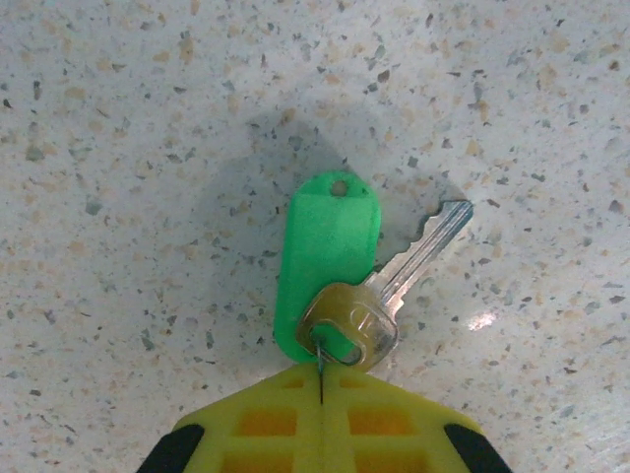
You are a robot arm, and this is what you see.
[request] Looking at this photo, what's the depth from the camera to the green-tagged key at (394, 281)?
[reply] about 9.6 cm
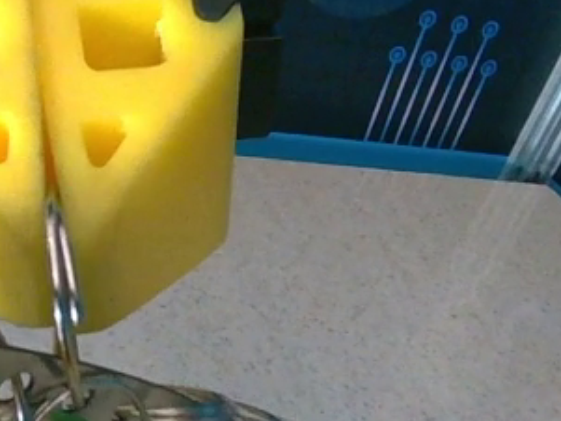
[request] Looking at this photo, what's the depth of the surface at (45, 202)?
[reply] about 7.1 cm
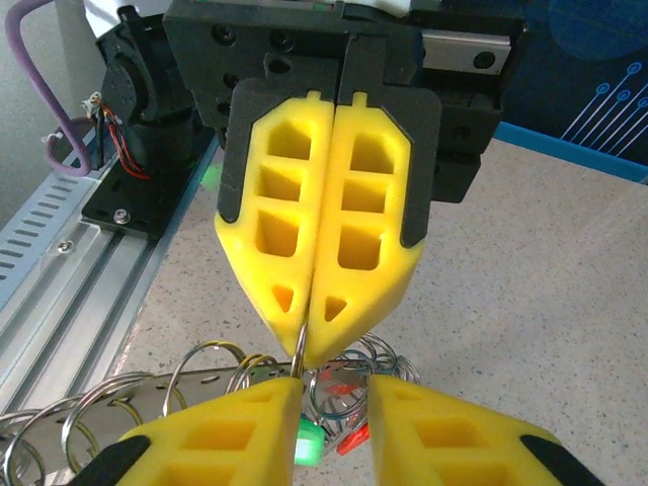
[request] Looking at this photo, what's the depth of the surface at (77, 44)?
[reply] about 49.9 cm
